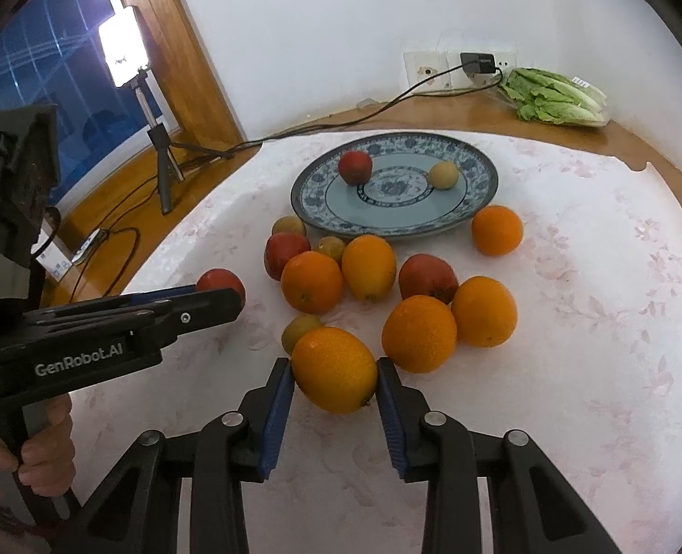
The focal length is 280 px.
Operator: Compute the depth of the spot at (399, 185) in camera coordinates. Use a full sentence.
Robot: Measured from the camera, the spot at (399, 185) is 23.2 cm away.
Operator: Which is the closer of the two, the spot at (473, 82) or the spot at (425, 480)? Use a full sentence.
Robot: Checking the spot at (473, 82) against the spot at (425, 480), the one with less depth is the spot at (425, 480).
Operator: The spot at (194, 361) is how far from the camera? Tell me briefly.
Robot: The depth at the spot at (194, 361) is 16.4 cm.
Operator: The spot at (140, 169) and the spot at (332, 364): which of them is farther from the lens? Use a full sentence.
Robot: Comparing the spot at (332, 364) and the spot at (140, 169), the more distant object is the spot at (140, 169).
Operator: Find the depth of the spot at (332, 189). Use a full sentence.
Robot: Seen from the camera, the spot at (332, 189) lies at a depth of 25.1 cm.
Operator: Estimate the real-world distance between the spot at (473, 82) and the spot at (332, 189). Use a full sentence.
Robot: The spot at (473, 82) and the spot at (332, 189) sit about 45.9 cm from each other.
